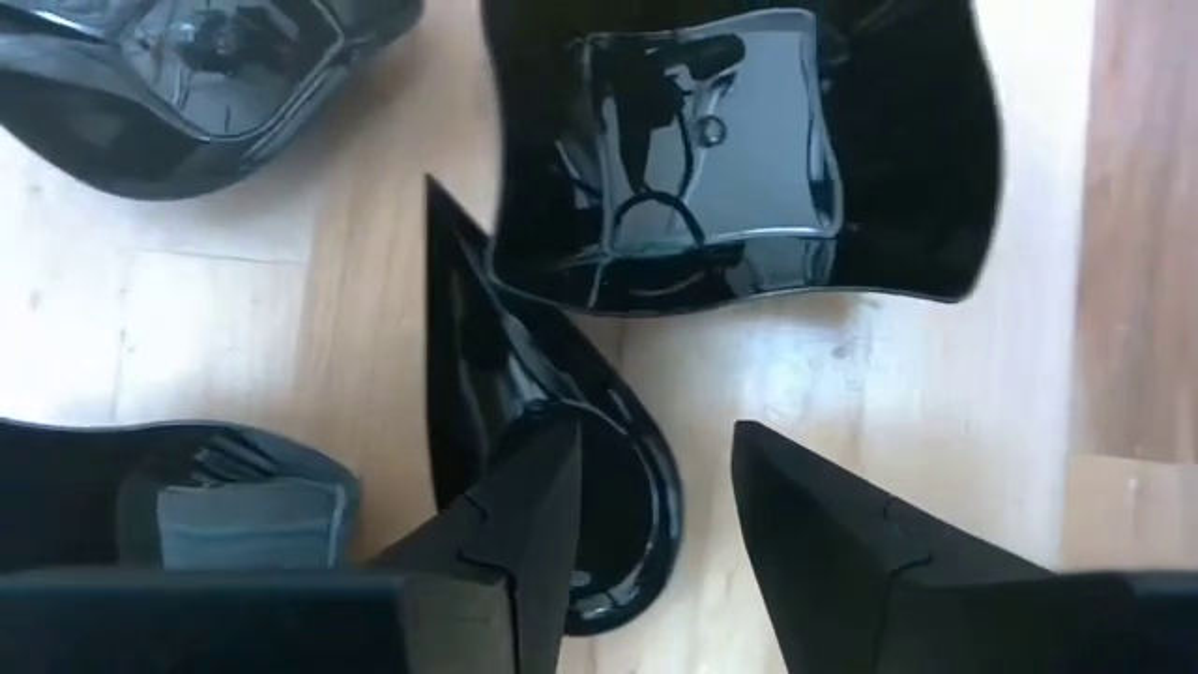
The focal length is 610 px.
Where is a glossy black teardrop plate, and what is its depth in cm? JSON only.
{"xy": [521, 373], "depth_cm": 12.5}
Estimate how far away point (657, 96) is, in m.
0.131
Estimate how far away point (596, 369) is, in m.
0.126
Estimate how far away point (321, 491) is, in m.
0.123
